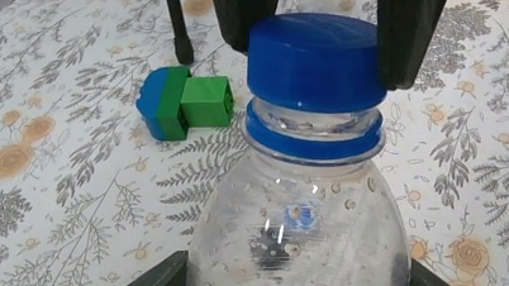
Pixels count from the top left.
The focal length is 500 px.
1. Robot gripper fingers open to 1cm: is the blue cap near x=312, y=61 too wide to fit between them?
Yes.
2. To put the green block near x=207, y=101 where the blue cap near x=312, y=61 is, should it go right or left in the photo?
Right.
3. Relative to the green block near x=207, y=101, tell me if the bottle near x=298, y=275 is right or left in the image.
Right.
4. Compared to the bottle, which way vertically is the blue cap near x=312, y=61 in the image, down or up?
Up.
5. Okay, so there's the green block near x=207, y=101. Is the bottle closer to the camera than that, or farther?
Closer.
